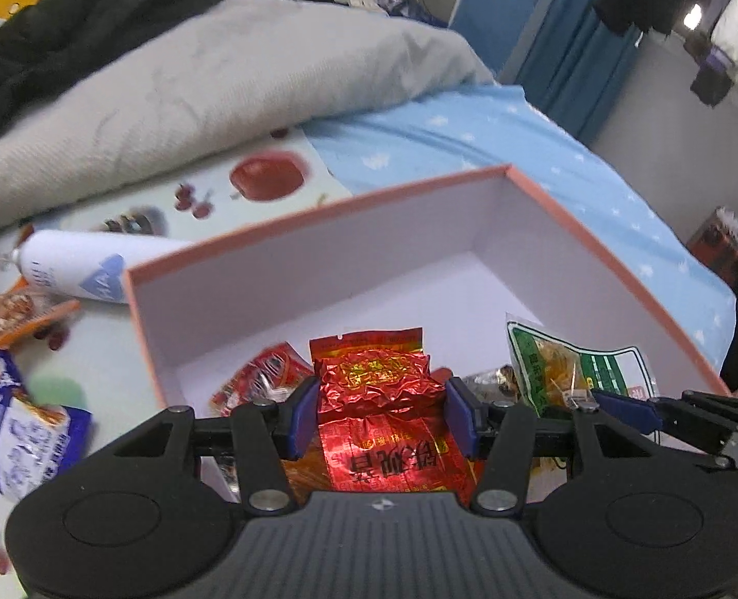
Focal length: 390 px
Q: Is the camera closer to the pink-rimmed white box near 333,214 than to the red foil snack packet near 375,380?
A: nope
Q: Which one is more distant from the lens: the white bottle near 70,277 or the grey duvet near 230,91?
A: grey duvet
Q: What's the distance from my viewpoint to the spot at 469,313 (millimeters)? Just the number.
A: 361
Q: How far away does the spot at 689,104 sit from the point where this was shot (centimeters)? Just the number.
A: 127
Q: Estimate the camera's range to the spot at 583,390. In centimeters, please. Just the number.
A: 18
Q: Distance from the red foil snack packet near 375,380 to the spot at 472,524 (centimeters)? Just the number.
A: 10
